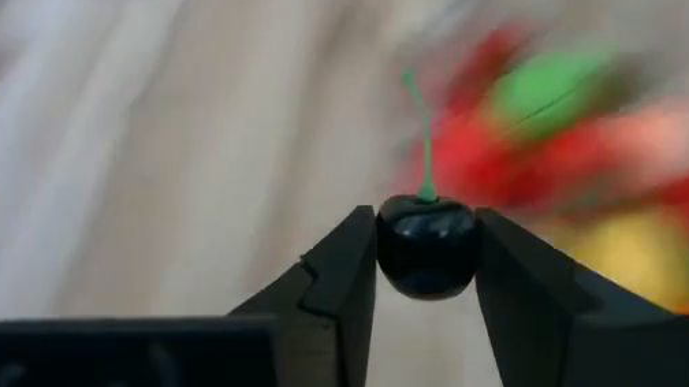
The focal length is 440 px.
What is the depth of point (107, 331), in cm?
3.4
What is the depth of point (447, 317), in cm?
24.4
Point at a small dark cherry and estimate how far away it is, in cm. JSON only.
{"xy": [425, 249], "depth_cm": 9.3}
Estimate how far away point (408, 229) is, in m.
0.094
